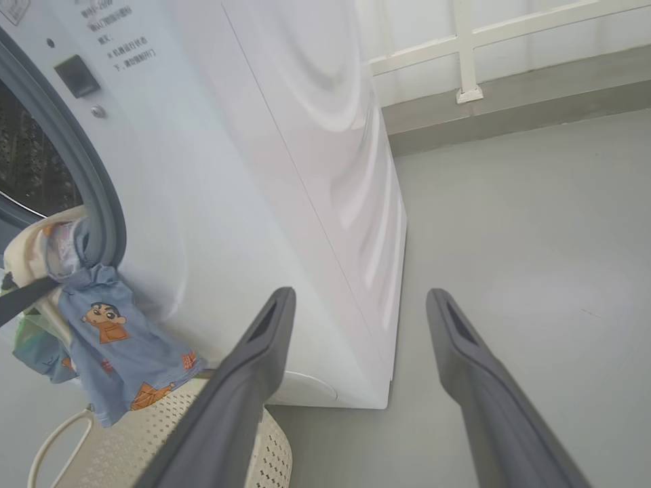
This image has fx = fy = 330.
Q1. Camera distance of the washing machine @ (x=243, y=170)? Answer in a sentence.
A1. It's roughly 0.229 meters from the lens.

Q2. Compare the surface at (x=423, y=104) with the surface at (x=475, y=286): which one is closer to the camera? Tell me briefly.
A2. the surface at (x=475, y=286)

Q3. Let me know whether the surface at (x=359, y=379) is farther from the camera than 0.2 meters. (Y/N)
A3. Y

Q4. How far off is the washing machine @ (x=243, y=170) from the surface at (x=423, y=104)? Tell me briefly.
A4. Just about 1.046 meters.

